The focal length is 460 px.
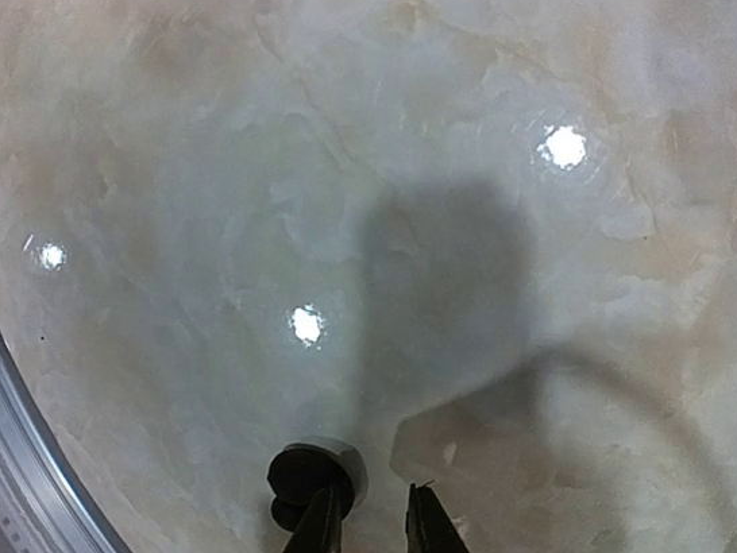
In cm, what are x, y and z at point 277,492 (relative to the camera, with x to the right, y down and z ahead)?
(-2.4, 5.8, 11.2)

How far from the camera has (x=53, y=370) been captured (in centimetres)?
14.9

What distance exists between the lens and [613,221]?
90 millimetres

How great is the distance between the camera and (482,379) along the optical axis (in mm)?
102

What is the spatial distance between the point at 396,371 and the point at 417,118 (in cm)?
5.9

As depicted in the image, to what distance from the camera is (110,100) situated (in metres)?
0.12

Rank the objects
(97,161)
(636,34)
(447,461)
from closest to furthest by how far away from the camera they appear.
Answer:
(636,34)
(447,461)
(97,161)

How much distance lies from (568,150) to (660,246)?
0.097ft

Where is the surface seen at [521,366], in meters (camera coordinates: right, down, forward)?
(0.035, 0.020, 0.099)

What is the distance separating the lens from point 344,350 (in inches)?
4.38

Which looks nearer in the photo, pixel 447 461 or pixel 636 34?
pixel 636 34

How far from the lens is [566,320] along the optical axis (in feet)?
0.31

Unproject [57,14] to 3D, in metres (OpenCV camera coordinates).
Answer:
(-0.120, -0.101, 0.129)

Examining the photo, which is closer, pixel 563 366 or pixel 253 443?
pixel 563 366

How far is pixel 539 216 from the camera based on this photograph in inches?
3.71

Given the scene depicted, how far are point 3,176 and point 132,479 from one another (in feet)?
0.44

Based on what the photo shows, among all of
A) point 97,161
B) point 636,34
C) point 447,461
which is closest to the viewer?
point 636,34

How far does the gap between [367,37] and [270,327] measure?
0.08 m

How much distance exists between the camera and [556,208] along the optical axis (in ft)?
0.30

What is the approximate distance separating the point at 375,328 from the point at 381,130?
4.6 cm

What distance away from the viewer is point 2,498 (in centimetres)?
18.7

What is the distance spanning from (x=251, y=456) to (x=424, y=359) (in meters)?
0.06

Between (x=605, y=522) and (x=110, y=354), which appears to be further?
(x=110, y=354)
